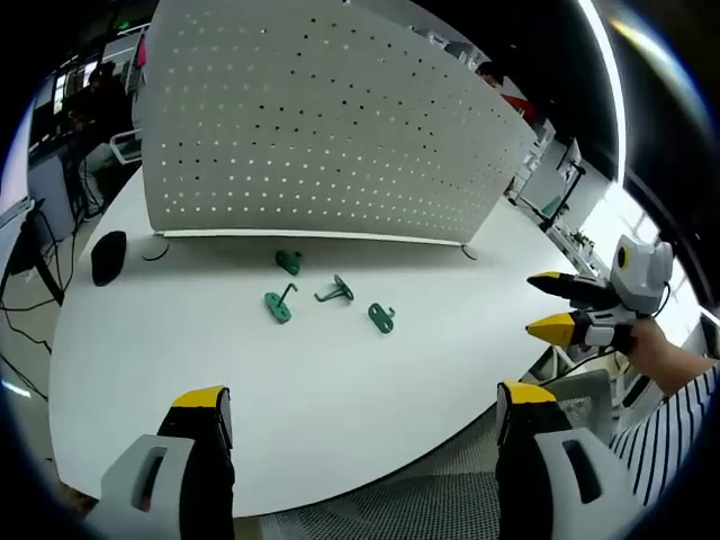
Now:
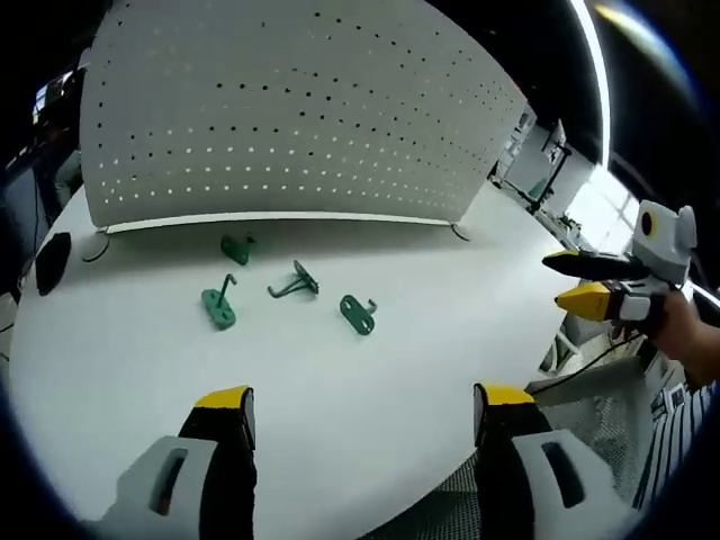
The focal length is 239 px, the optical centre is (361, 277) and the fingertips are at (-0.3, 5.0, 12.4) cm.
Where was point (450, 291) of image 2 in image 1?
[456, 305]
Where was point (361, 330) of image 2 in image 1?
[383, 330]
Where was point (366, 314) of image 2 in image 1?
[387, 318]
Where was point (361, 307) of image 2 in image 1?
[384, 313]
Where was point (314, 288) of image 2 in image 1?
[350, 296]
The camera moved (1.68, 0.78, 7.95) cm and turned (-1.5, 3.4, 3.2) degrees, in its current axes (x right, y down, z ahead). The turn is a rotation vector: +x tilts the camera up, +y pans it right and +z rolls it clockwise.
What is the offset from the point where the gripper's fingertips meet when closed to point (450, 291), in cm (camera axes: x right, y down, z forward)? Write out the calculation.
In image 1: (456, 305)
Lens distortion: small
Without the rotation = (456, 305) rotated by (1.5, -3.4, -3.2) degrees = (441, 293)
Disparity in x = 441 − 450 = -9 px, too small to triangulate
Depth by eye ≈ 34.1 cm
Right of the camera ≈ 13.3 cm
Down from the camera ≈ 2.2 cm
Offset = (right, down, depth) − fingertips = (13.3, 2.2, 34.1) − (-0.3, 5.0, 12.4) = (13.6, -2.8, 21.7) cm
If I closed now, would that point be between the fingertips? no
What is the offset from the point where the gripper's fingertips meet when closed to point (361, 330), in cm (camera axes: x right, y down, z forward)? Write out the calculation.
In image 1: (383, 330)
Lens distortion: too large to triangulate
Depth by eye ≈ 23.2 cm
Right of the camera = (x − centre x) × depth / focal length = (361 − 361) × 23.2 / 239 = 0.0 cm
Down from the camera = (y − centre y) × depth / focal length = (330 − 277) × 23.2 / 239 = 5.1 cm
Offset = (right, down, depth) − fingertips = (0.0, 5.1, 23.2) − (-0.3, 5.0, 12.4) = (0.3, 0.1, 10.8) cm
If I closed now, would that point be between the fingertips? no
